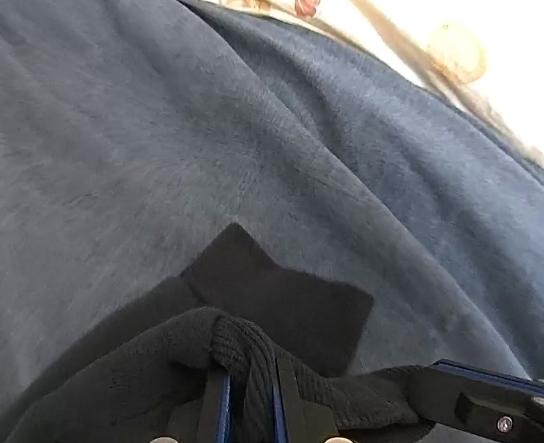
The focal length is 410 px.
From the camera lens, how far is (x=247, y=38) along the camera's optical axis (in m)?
0.273

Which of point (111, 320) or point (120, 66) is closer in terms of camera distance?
point (111, 320)

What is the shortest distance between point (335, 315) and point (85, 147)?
0.558 feet

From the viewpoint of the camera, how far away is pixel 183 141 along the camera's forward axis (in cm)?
24.1

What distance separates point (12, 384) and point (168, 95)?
199mm

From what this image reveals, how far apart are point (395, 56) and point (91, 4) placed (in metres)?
0.259

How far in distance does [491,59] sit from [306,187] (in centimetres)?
19.1

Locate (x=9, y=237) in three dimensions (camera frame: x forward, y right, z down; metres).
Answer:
(0.182, -0.137, 0.005)

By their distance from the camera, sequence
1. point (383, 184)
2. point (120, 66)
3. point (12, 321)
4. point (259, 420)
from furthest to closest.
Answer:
point (120, 66)
point (383, 184)
point (12, 321)
point (259, 420)

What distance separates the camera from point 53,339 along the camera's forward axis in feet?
0.531

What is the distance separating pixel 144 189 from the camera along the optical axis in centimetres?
21.6

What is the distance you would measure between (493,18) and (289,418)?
0.326m

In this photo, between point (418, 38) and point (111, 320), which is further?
point (418, 38)

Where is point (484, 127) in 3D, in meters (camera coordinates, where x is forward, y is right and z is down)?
(0.269, 0.158, -0.073)

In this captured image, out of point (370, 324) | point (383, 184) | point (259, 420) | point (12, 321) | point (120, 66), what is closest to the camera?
point (259, 420)

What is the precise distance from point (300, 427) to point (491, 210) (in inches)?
7.42

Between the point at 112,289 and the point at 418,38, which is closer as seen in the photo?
the point at 112,289

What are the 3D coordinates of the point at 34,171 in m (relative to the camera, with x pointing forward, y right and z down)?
(0.206, -0.136, -0.032)

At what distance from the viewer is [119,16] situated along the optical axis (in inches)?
11.29

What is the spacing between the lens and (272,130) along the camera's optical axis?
23.0cm

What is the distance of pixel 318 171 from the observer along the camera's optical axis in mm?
220

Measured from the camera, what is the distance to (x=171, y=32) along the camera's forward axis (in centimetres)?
27.0

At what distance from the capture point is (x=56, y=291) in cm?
17.4
